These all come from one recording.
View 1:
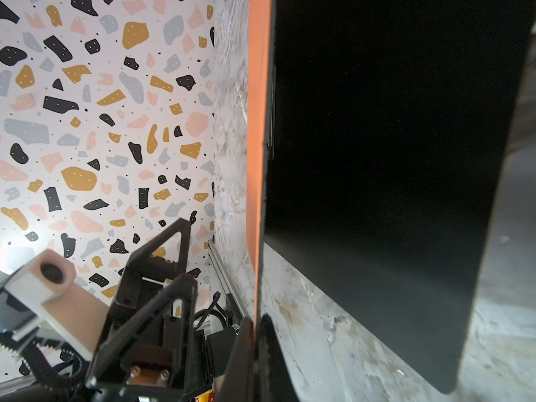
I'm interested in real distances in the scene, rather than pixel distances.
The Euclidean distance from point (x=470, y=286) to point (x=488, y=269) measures 1.1 cm.
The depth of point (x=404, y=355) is 14.3 cm.
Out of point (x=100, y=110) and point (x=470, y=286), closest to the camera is point (x=470, y=286).
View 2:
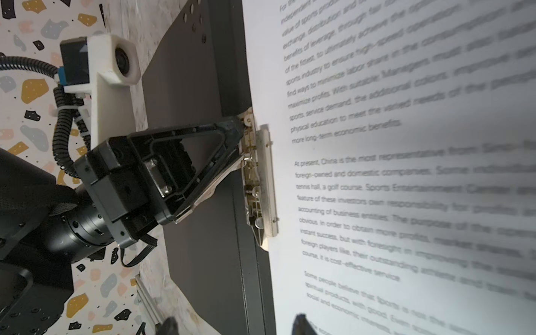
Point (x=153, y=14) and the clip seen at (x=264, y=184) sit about 27.8 cm from each other.
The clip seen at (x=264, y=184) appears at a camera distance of 17.7 cm.
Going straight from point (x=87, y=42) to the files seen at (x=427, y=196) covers 22.4 cm.
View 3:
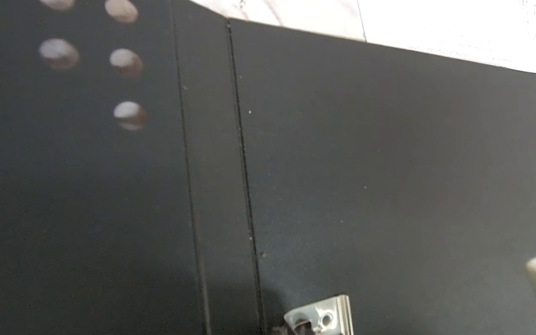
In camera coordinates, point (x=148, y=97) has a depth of 9.2 cm.
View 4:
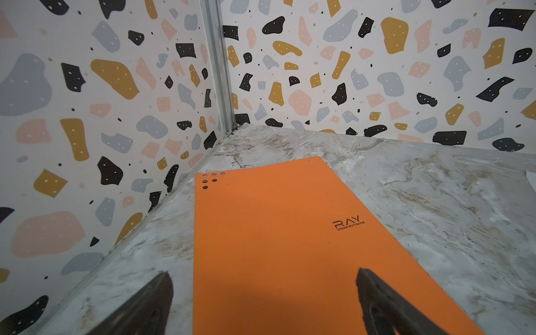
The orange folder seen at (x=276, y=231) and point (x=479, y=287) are 21.0 cm apart.
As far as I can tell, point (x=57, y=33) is 20.8 cm from the camera.
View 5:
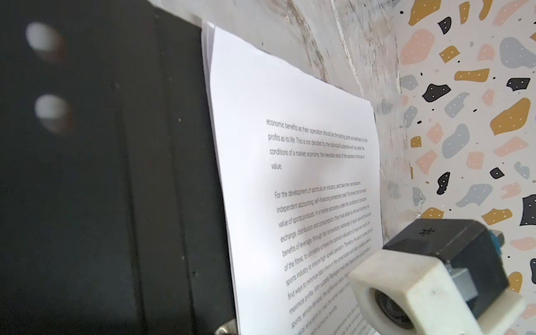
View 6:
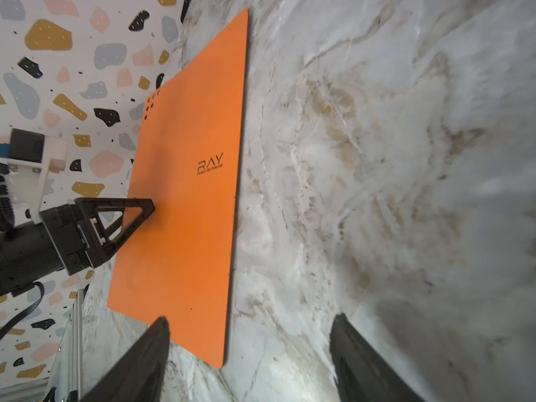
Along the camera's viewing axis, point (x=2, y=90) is 32.2 cm out.
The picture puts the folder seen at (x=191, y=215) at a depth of 22.1 cm.
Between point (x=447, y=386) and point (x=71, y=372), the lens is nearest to point (x=447, y=386).
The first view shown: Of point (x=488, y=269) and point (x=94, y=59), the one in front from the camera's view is point (x=488, y=269).
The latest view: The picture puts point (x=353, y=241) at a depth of 11.9 cm.
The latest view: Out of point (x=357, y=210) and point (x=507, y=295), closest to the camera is point (x=507, y=295).
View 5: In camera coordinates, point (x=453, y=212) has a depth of 61.1 cm.
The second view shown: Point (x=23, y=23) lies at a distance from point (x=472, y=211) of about 78.8 cm.
